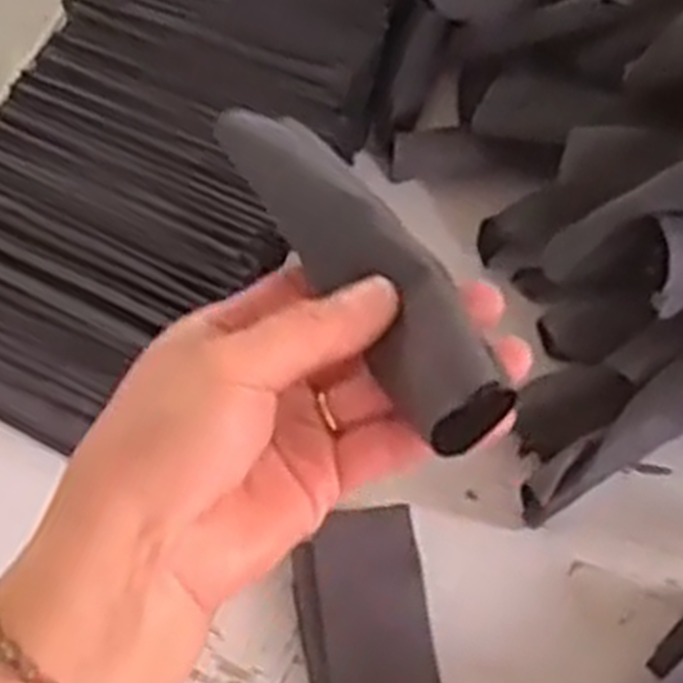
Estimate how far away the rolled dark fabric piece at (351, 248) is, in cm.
39.0
